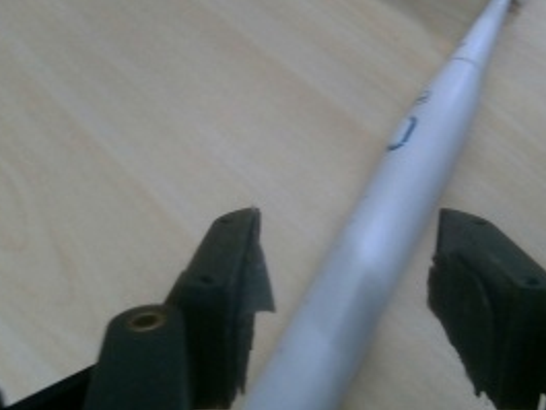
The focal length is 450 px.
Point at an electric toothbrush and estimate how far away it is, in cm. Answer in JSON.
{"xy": [386, 244], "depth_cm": 14.7}
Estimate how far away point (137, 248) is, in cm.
16.9
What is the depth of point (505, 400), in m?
0.07
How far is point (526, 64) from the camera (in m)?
0.19
